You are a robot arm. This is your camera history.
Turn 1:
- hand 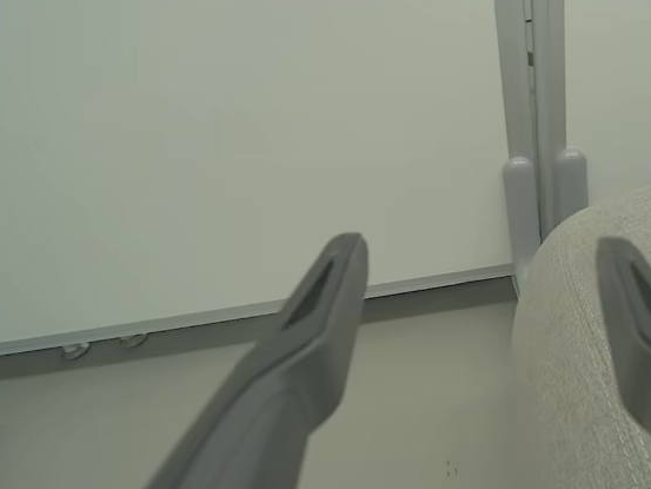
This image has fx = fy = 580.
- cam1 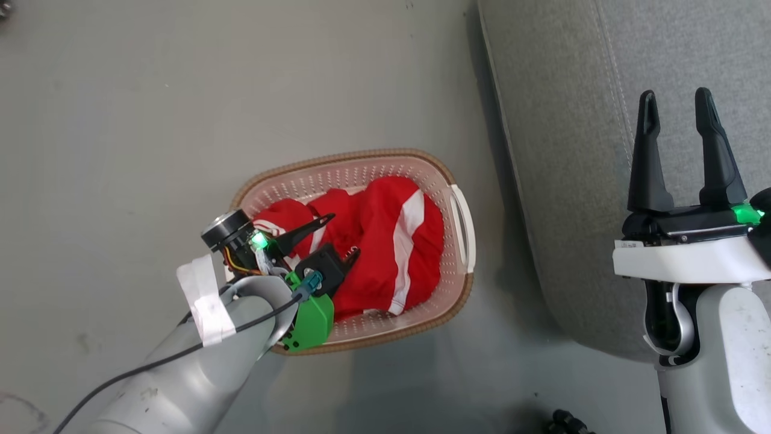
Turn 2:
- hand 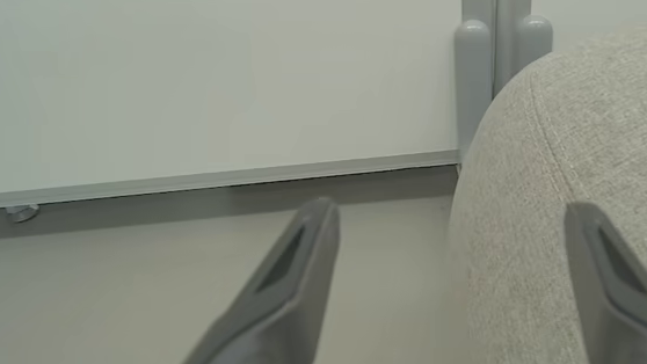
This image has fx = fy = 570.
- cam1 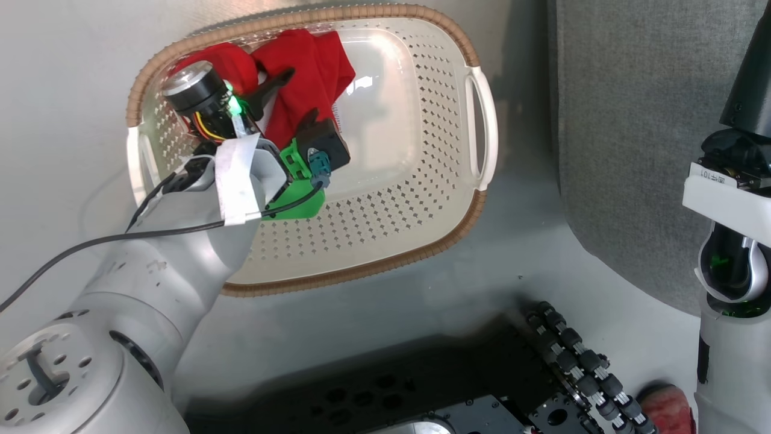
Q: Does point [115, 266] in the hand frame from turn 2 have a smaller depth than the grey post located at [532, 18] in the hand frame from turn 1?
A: Nope.
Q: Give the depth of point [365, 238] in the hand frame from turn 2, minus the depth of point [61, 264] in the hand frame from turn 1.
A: -15.4 centimetres.
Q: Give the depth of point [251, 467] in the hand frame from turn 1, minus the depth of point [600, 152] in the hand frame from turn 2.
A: -11.8 centimetres.
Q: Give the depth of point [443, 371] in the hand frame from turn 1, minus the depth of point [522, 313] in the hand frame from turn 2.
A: 54.6 centimetres.
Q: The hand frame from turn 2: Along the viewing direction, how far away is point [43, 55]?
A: 63.0 centimetres.
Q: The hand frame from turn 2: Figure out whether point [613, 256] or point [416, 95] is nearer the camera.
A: Point [613, 256].
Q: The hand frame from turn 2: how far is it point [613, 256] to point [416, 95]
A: 55.5 centimetres.
